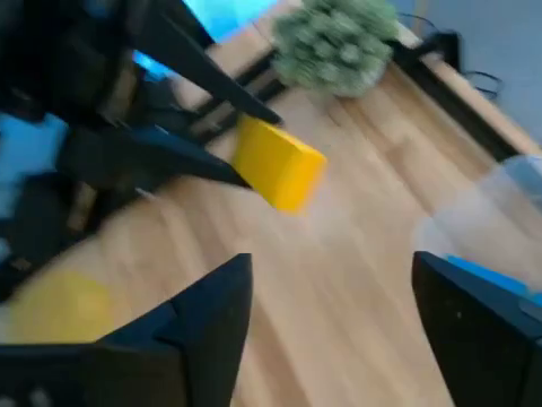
(1) which one closer to camera, pixel (357, 122) or pixel (286, 346)?
Solution: pixel (286, 346)
(2) Depth reading at pixel (44, 91) (m)?
Solution: 0.165 m
(3) whats closer to the camera pixel (258, 364) or pixel (256, 223)
Solution: pixel (258, 364)
(4) Can you measure pixel (258, 364) to pixel (44, 91) (m)?
Solution: 0.368 m
(5) depth of pixel (353, 166) relative to pixel (52, 78), how much more
I need it in m.
Solution: 0.307 m
(6) Pixel (357, 122) to pixel (286, 346), how far (m)?
Solution: 0.301 m
